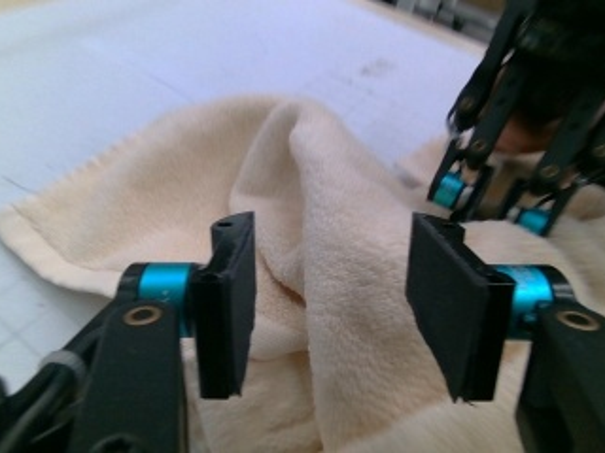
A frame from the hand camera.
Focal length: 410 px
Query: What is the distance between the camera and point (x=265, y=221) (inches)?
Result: 8.1 inches
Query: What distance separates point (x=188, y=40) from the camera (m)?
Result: 0.396 metres
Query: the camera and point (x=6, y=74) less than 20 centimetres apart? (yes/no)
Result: No
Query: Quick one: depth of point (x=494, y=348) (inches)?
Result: 2.7 inches
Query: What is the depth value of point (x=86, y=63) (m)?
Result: 0.336 metres
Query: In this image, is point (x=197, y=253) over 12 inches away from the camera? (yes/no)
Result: No
